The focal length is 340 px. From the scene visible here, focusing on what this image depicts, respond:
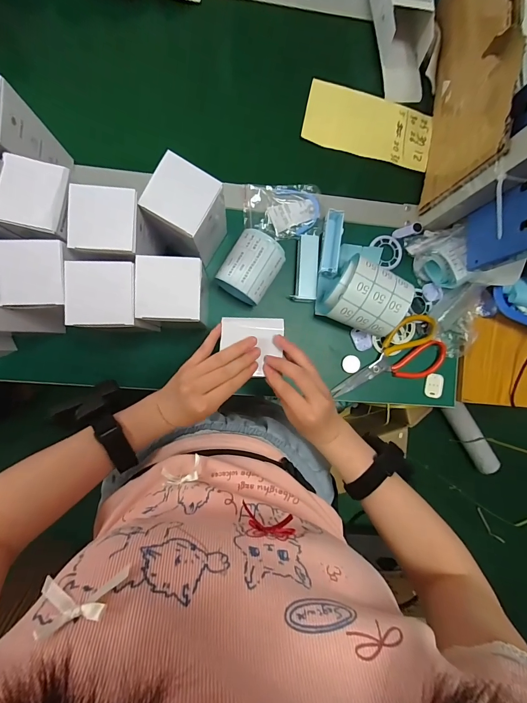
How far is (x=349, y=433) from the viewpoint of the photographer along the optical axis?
408 mm

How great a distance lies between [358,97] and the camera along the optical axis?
56.3 cm

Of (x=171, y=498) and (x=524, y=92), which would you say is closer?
(x=171, y=498)

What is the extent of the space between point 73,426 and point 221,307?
0.28 meters

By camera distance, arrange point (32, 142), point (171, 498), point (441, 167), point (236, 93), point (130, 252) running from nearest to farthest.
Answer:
1. point (171, 498)
2. point (130, 252)
3. point (32, 142)
4. point (441, 167)
5. point (236, 93)

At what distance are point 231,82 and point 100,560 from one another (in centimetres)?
84.2

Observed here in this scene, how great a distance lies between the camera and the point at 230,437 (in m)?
0.39

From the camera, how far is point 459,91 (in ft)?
1.64

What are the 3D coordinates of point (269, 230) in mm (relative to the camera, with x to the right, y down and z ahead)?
(10, -197, 554)

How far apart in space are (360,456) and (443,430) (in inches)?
42.68

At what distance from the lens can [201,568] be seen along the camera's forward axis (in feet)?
0.65

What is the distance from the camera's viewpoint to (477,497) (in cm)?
161.4

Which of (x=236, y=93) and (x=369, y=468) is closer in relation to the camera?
(x=369, y=468)

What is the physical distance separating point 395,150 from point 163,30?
458mm

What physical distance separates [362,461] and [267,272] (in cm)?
28.4

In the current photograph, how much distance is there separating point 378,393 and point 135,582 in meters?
0.48

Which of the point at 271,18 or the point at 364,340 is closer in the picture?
the point at 364,340

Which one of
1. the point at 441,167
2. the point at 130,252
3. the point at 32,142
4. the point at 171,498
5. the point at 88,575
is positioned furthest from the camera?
the point at 441,167

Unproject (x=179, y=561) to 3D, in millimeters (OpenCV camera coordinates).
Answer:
(-49, 124, 201)

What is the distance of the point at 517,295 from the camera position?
21.58 inches

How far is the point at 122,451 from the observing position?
36.7 centimetres

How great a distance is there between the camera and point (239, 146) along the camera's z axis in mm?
789

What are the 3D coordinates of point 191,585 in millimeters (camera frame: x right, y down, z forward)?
(-40, 132, 191)
